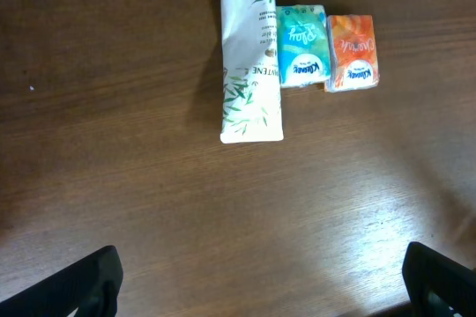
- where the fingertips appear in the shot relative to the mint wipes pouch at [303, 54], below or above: below
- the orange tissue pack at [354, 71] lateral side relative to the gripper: right
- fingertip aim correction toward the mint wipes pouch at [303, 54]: right: 0.039 m / up: 0.042 m
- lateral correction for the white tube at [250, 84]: left: 0.012 m
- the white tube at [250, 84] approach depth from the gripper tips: 0.194 m
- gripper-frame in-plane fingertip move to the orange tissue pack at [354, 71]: right: 0.092 m / up: 0.024 m
